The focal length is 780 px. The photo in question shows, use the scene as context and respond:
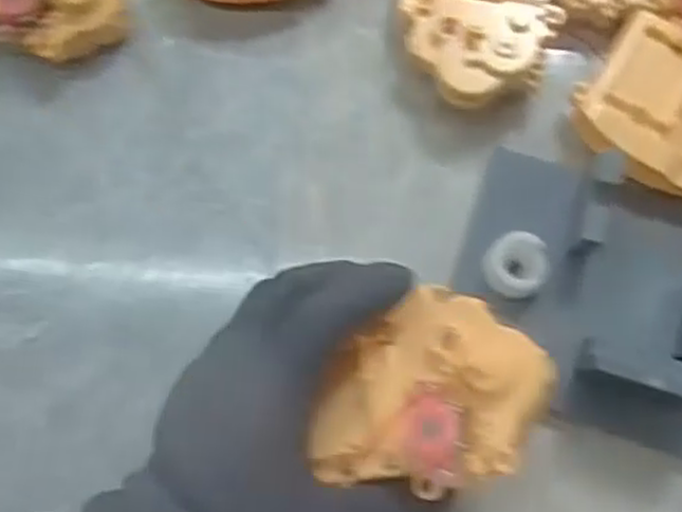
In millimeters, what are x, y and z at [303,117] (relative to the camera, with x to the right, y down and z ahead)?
(-18, -68, 385)

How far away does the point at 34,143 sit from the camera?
1.301 ft

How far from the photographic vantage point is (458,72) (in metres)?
0.35

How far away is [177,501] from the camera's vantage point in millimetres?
279

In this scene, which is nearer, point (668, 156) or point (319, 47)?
point (668, 156)

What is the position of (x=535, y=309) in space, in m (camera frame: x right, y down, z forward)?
(0.088, 0.024, 0.351)

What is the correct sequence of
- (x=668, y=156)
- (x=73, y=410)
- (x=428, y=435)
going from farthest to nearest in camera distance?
(x=73, y=410), (x=668, y=156), (x=428, y=435)

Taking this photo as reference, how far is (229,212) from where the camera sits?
0.38 m

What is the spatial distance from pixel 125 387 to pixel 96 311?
0.126 feet

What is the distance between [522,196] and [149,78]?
195 millimetres

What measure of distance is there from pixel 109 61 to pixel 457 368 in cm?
24.6

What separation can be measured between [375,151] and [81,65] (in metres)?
0.15

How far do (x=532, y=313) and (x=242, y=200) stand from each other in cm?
14.7

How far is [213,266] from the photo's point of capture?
1.237 feet

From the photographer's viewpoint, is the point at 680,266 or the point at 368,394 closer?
the point at 368,394

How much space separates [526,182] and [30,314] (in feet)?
0.79

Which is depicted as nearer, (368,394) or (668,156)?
(368,394)

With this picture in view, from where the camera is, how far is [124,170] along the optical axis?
0.39m

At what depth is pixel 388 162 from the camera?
0.38 metres

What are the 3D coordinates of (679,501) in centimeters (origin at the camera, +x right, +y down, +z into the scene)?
(14.8, 10.7, 34.1)

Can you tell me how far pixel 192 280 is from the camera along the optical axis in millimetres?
377

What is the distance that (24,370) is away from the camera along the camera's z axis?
0.37m

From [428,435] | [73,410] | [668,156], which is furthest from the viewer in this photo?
[73,410]
